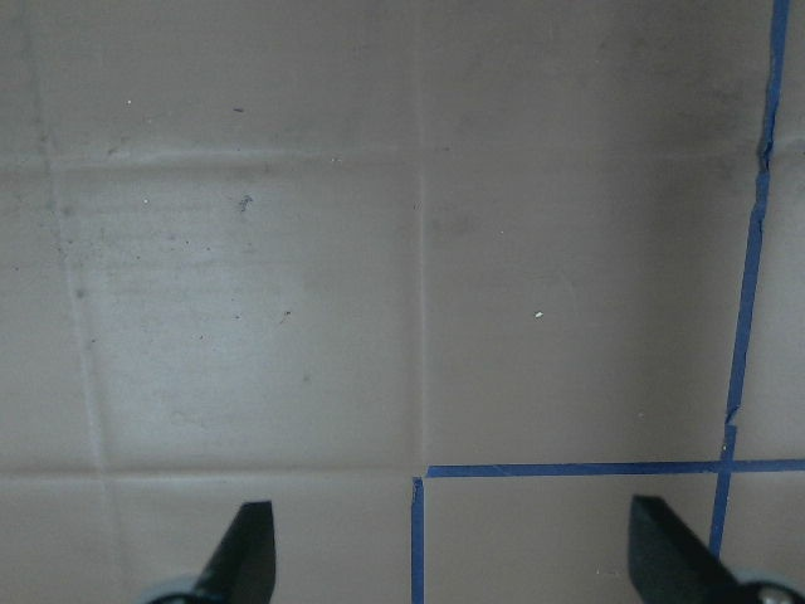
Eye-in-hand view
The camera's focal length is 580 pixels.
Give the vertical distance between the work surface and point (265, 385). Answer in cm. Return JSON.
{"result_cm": 0.0}

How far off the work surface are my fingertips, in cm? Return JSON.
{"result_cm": 26.0}

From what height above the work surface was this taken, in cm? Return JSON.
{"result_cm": 40.3}

